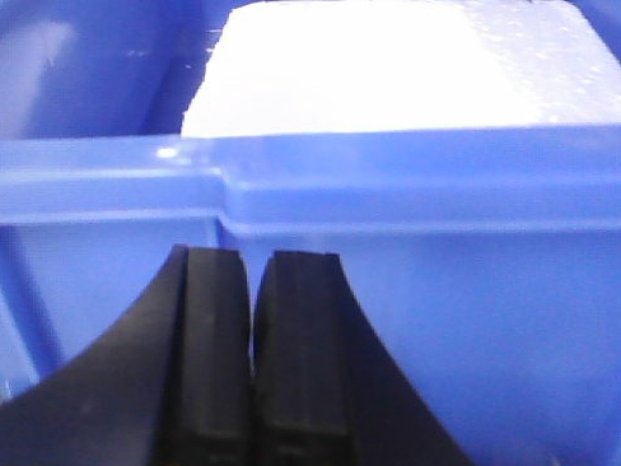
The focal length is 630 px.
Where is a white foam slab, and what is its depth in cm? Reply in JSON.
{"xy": [404, 69], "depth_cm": 38.6}
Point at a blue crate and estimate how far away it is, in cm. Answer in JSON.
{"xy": [353, 197], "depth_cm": 15.1}
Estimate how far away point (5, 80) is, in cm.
26.2
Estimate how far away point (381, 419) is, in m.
0.077
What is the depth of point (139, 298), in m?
0.099
